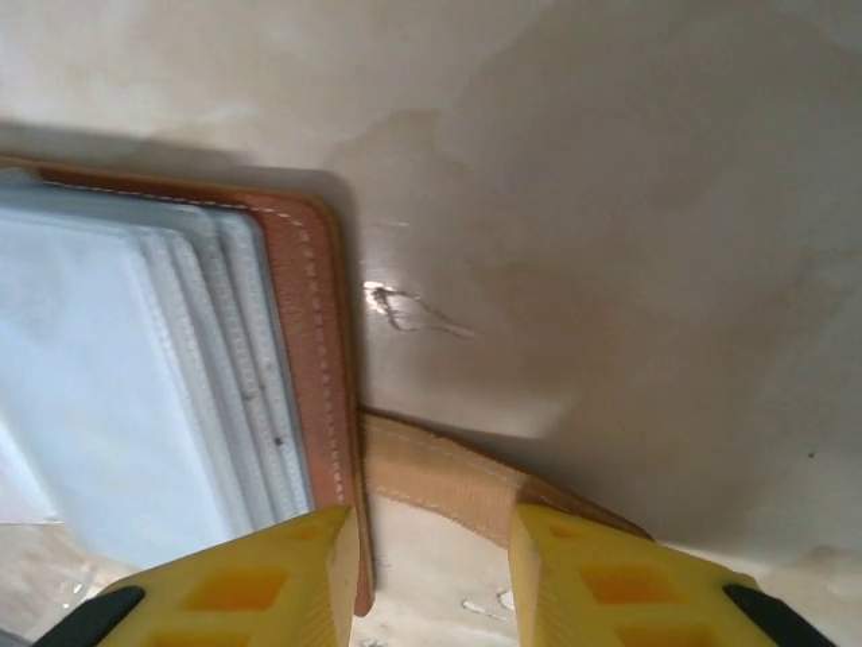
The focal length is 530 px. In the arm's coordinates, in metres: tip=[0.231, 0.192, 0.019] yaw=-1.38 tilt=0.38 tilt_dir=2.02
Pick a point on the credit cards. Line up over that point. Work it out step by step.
Credit cards: pixel (136, 391)
Where the gripper would land: (452, 489)
Offset right in the picture ~ -0.055 m
Offset up in the picture ~ 0.020 m
Picture right, in the arm's axes = (cos(yaw), sin(yaw)) = (cos(-1.38), sin(-1.38)) = (0.190, -0.982)
Picture up, in the arm's axes = (-sin(yaw), cos(yaw)) = (0.982, 0.190)
Move = offset right * picture right + offset up * picture up = -0.055 * (0.190, -0.982) + 0.020 * (0.982, 0.190) = (0.009, 0.058) m
Goal = tip + move = (0.231, 0.192) + (0.009, 0.058) = (0.240, 0.250) m
Distance to move = sqrt(0.009**2 + 0.058**2) = 0.059 m
Lined up to begin with (within 0.02 m)? 0.059 >= 0.02, so no
